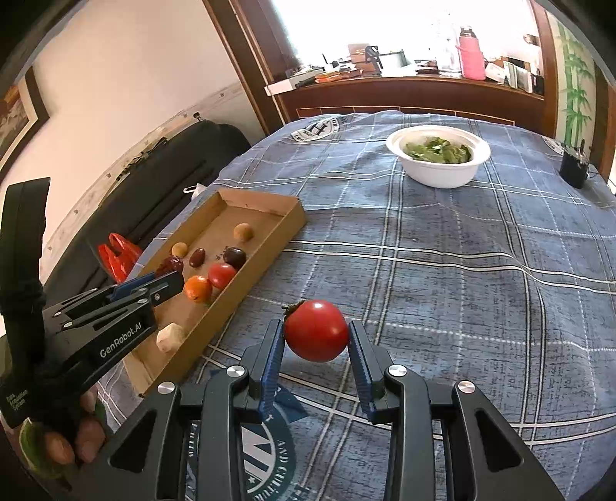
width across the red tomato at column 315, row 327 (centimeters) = 3.1
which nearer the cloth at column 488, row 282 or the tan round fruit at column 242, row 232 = cloth
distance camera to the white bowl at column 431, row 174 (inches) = 10.1
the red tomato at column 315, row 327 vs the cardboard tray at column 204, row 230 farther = cardboard tray
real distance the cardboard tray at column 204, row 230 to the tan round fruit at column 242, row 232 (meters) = 0.126
